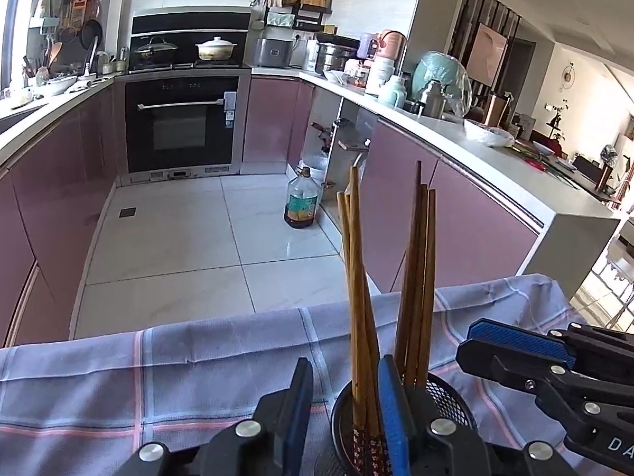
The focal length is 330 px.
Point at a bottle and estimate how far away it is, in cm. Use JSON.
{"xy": [302, 193], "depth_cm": 170.9}
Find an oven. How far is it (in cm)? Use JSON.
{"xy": [184, 119], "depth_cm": 175.1}
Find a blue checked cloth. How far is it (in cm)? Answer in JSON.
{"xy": [91, 410], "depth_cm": 19.6}
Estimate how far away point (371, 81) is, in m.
1.485
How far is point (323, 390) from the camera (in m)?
0.278
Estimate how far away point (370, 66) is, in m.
1.493
